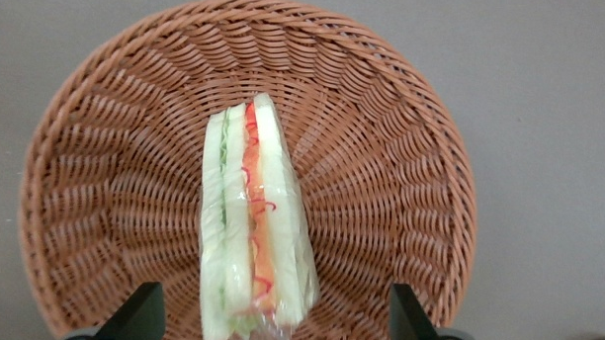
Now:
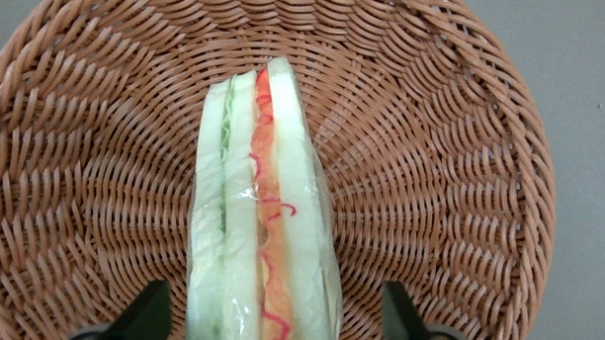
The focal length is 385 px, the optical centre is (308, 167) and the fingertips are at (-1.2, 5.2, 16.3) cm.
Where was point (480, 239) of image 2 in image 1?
[426, 228]
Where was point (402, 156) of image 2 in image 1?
[363, 165]
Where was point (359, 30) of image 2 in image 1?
[323, 69]
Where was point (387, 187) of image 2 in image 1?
[351, 190]
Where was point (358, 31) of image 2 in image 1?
[322, 70]
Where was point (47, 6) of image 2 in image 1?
[89, 62]
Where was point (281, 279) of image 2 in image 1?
[265, 253]
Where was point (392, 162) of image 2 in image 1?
[355, 170]
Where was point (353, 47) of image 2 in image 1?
[320, 82]
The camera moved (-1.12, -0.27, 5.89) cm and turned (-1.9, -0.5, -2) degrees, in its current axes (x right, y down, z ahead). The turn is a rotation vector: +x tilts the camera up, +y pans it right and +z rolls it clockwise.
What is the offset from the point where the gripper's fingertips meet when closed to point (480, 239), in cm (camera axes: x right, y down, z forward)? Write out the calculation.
Match in image 1: (426, 228)
Lens distortion: small
Corrected for the turn = (426, 228) rotated by (1.9, 0.5, 2) degrees = (427, 219)
Parallax in x = 427 - 480 = -53 px
Pixels from centre = 427 - 308 = 119 px
Depth = (focal length * move right - pixels from centre * move ahead) / parallax = (385 * (-1.12) - 119 * 5.89) / (-53) = (-431.2 - 700.91) / (-53) = -1132.11 / (-53) = 21.4 cm
Right of the camera = (x - centre x) * depth / focal length = (480 - 308) * 21.4 / 385 = 9.6 cm
Down from the camera = (y - centre y) * depth / focal length = (239 - 167) * 21.4 / 385 = 4.0 cm
Offset = (right, down, depth) - fingertips = (9.6, 4.0, 21.4) - (-1.2, 5.2, 16.3) = (10.8, -1.2, 5.1) cm
Is that point where the fingertips would close? no
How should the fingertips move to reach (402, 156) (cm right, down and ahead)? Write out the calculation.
Match in image 1: (363, 165)
Lens distortion: small
Corrected for the turn = (363, 165) rotated by (1.9, 0.5, 2) degrees = (367, 154)
Parallax in x = 367 - 402 = -35 px
Pixels from centre = 367 - 308 = 59 px
Depth = (focal length * move right - pixels from centre * move ahead) / parallax = (385 * (-1.12) - 59 * 5.89) / (-35) = (-431.2 - 347.51) / (-35) = -778.71 / (-35) = 22.2 cm
Right of the camera = (x - centre x) * depth / focal length = (402 - 308) * 22.2 / 385 = 5.4 cm
Down from the camera = (y - centre y) * depth / focal length = (156 - 167) * 22.2 / 385 = -0.6 cm
Offset = (right, down, depth) - fingertips = (5.4, -0.6, 22.2) - (-1.2, 5.2, 16.3) = (6.6, -5.8, 5.9) cm
Is that point where the fingertips would close? no
